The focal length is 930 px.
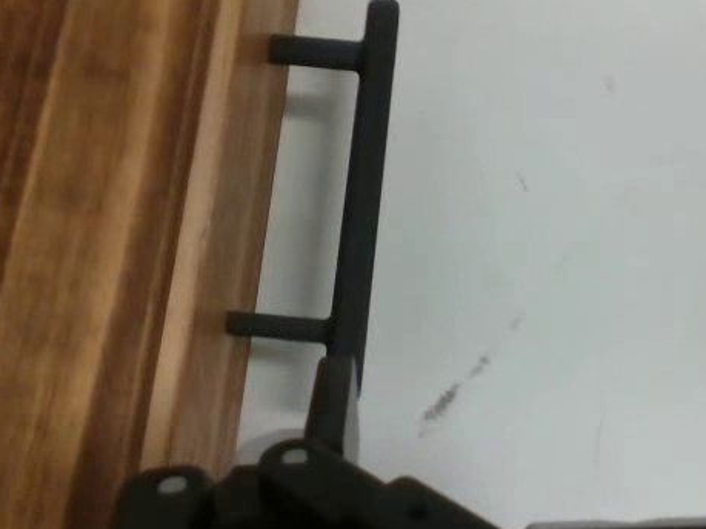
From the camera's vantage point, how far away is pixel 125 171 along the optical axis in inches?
12.37

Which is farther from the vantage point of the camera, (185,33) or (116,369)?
(185,33)

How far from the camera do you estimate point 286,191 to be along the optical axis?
0.451 metres

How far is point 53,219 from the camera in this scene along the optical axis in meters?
0.308

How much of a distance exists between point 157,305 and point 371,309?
0.470 ft

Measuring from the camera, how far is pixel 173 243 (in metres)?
0.314

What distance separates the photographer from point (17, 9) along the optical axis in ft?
1.101

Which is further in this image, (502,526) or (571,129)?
(571,129)

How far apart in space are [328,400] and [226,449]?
23.8 centimetres

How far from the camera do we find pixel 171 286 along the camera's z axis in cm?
30.9

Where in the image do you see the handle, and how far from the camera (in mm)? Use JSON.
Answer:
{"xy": [360, 191], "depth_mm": 386}

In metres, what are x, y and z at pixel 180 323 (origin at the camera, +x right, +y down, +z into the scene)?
(-0.056, 0.019, 0.308)

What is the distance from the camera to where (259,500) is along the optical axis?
13.6 centimetres

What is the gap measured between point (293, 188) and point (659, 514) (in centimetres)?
22.2

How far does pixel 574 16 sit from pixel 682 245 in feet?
0.435

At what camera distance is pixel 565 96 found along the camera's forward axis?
0.458 meters

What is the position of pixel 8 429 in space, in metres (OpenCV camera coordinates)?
(-0.102, 0.049, 0.286)

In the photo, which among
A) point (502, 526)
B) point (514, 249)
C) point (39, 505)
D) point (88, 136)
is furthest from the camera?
point (514, 249)
